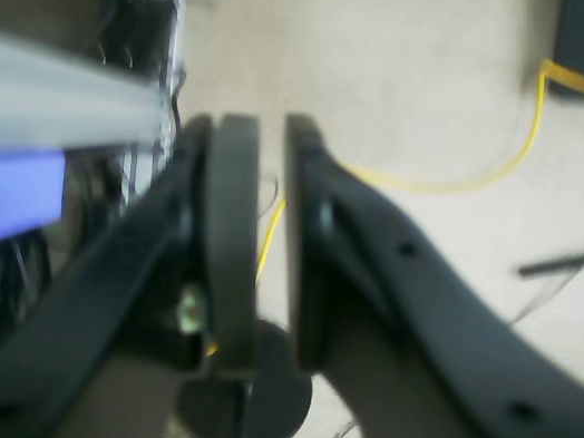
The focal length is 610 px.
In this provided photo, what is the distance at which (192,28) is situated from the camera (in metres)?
0.859

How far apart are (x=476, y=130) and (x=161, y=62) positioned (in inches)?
18.36

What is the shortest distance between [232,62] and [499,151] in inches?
16.33

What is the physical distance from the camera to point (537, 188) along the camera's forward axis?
92.6 centimetres

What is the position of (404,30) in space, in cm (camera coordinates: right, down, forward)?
(16.1, -27.3, 88.0)

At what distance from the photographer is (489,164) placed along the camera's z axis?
0.916m

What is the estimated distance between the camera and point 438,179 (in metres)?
0.914

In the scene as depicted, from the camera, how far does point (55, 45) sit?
0.851 metres

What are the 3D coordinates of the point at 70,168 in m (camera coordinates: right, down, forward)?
(-0.329, -0.075, 0.892)

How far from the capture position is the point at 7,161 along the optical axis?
0.306m

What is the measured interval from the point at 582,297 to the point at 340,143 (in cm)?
44.1

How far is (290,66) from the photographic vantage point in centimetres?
87.6

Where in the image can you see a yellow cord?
(541,110)

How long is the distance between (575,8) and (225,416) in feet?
2.566

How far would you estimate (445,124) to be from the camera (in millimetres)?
903
